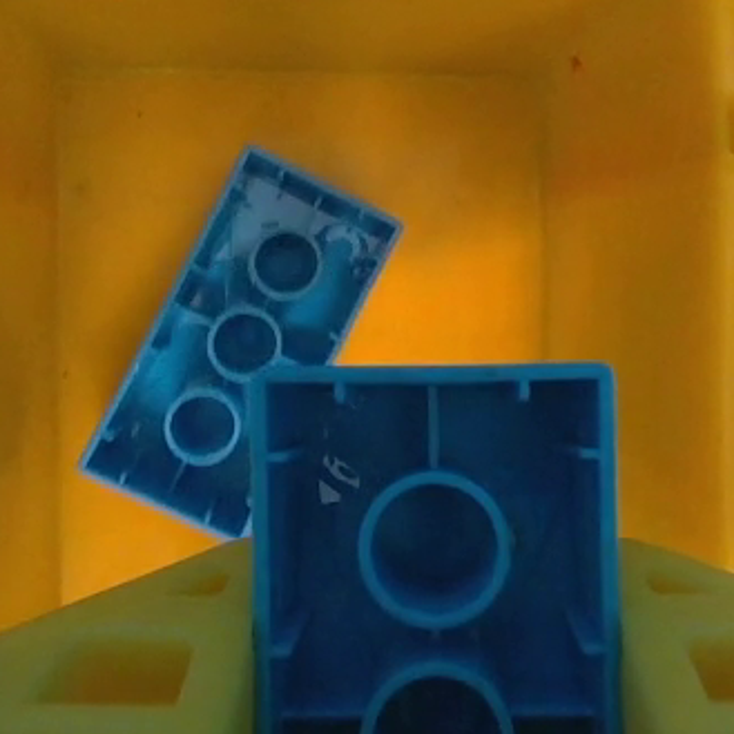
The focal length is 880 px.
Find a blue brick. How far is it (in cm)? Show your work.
Position in the image: (438, 570)
Edge pixels: (255, 579), (616, 575)
Apparent size = sqrt((616 - 255)^2 + (579 - 575)^2) = 361 px
Real size ≈ 2.9 cm
Distance = focal length * real size / apparent size = 880 * 2.9 / 361 = 7.1 cm
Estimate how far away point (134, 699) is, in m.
0.07
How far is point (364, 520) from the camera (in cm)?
7.1
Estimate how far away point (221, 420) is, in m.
0.15
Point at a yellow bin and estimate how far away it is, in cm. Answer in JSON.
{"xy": [43, 27], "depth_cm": 13.8}
